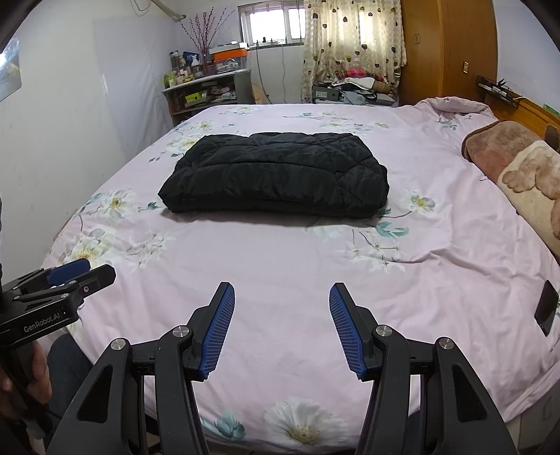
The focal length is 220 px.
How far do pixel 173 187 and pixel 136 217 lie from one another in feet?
0.459

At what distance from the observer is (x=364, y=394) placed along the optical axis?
20.0 centimetres

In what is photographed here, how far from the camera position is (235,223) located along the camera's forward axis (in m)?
0.444

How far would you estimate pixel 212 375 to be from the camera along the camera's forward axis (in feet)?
0.767

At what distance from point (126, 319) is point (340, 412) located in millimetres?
352

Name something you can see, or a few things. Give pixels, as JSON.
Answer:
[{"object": "dark phone", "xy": [546, 307]}, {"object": "brown teddy-bear print pillow", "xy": [535, 185]}]

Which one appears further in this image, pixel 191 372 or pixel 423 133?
pixel 423 133

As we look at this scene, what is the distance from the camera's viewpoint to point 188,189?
434 mm

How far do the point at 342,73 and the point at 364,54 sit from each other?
32.8cm

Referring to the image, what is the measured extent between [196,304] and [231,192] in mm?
220

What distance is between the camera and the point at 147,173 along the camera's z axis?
608mm

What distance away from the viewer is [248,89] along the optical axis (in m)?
1.745

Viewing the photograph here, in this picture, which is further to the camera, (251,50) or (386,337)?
(251,50)

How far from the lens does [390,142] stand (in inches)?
27.73

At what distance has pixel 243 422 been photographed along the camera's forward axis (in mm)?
190

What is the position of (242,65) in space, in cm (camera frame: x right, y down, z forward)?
(-33.8, -148.2, 162.9)

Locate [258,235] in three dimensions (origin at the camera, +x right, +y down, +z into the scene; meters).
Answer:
(-0.040, 0.014, 0.416)

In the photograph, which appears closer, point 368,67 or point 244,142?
point 244,142
